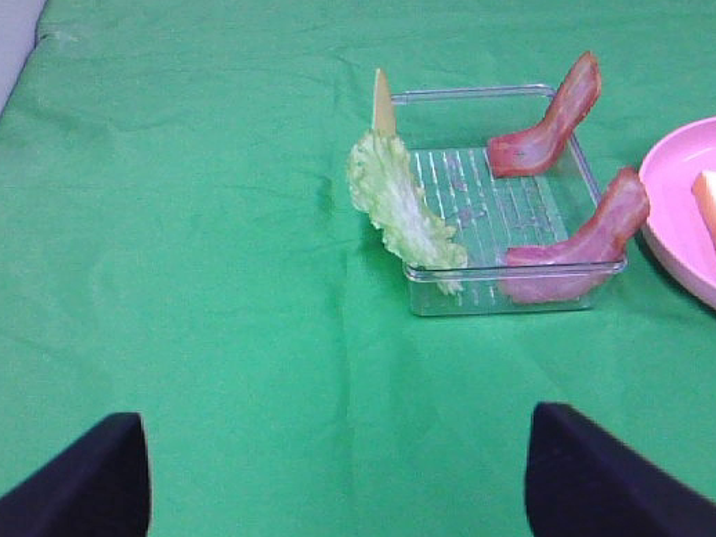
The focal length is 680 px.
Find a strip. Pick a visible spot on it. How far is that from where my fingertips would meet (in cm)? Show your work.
Where the fingertips would meet: at (332, 455), depth ≈ 12.1 cm
Strip: at (524, 152), depth ≈ 54.2 cm
Ahead = object depth − fingertip depth = 54.2 − 12.1 = 42.1 cm
Right of the fingertips ≈ 15.2 cm
Down from the fingertips ≈ -12.9 cm
Straight-line distance = √(ahead² + right² + down²) = √(42.1² + 15.2² + (-12.9)²) = 46.6 cm
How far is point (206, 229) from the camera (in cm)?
50.9
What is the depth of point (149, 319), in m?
0.455
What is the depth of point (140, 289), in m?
0.472
